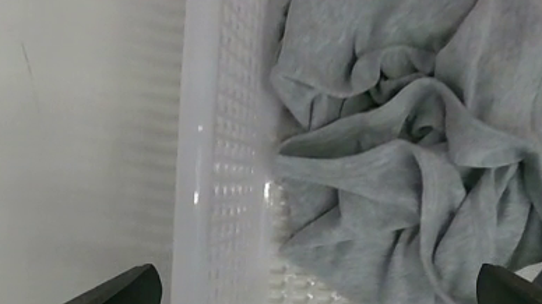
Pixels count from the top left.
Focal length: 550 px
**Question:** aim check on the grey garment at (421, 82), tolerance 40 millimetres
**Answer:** No

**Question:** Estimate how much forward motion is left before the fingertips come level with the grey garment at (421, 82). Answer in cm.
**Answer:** 16.2

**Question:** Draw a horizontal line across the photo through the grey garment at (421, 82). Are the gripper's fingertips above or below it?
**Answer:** Below

